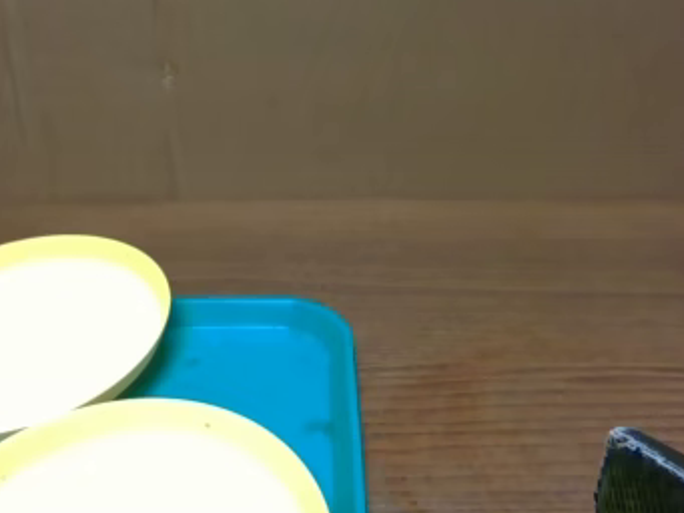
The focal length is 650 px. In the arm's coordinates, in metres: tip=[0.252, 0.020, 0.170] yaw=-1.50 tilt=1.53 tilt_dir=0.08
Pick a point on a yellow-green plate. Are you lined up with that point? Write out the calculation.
Yellow-green plate: pixel (15, 339)
Going straight down, the gripper lands: below the picture
Error right in the picture ≈ -0.185 m
Error up in the picture ≈ 0.273 m
Picture right, in the arm's axes = (cos(yaw), sin(yaw)) = (cos(-1.50), sin(-1.50)) = (0.071, -0.997)
Picture up, in the arm's axes = (-sin(yaw), cos(yaw)) = (0.997, 0.071)
Move = error right × picture right + error up × picture up = -0.185 × (0.071, -0.997) + 0.273 × (0.997, 0.071) = (0.259, 0.204) m
Target = tip + move = (0.252, 0.020) + (0.259, 0.204) = (0.511, 0.224) m
Distance to move = √(0.259² + 0.204²) = 0.330 m
Lined up (within 0.02 m)? 0.330 ≥ 0.02, so no
